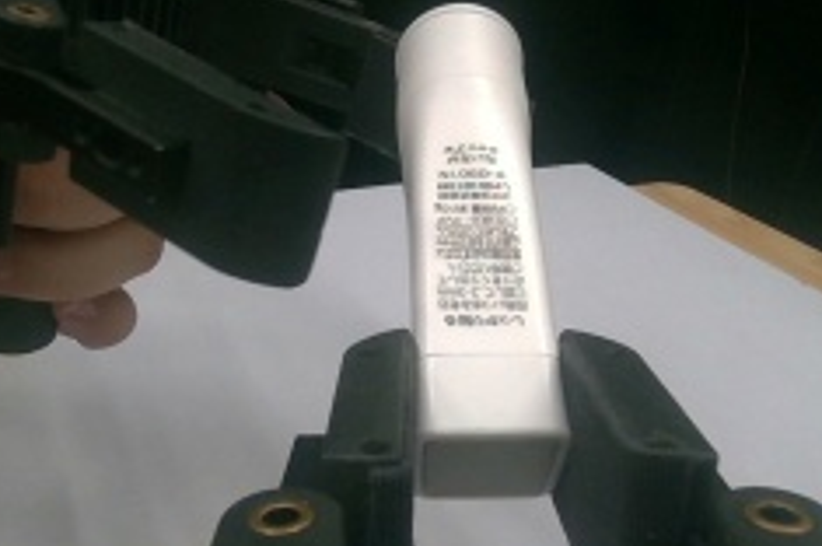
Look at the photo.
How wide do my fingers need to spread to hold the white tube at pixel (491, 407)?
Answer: 16 millimetres.
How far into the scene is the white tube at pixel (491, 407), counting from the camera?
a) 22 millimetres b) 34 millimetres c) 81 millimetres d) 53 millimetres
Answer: c) 81 millimetres
